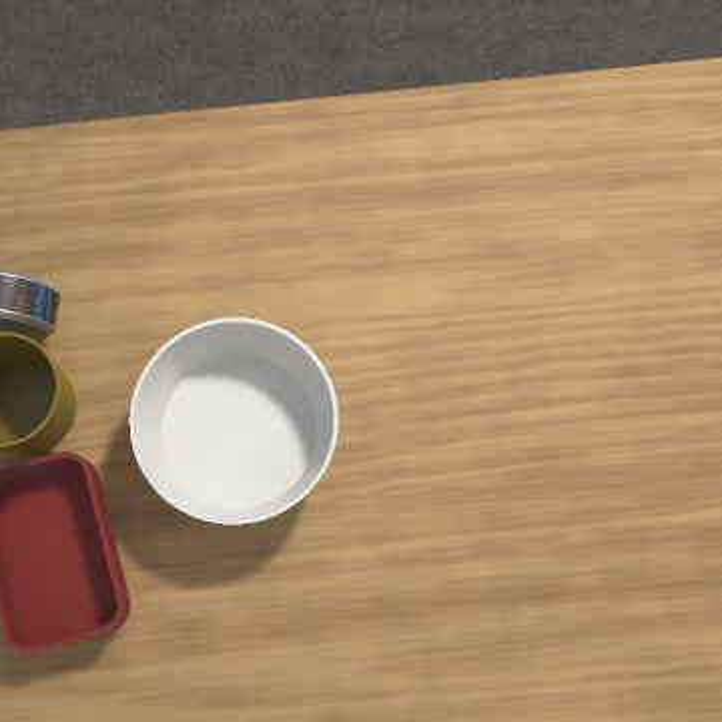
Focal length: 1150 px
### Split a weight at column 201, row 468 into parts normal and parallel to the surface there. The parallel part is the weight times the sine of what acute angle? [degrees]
0°

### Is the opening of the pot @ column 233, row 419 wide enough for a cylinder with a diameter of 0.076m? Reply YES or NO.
YES

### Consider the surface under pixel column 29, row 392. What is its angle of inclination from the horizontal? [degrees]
0°

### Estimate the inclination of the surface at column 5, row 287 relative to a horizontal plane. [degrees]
20°

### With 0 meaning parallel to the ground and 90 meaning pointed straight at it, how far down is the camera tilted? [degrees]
78°

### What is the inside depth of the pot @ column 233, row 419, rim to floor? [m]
0.055m

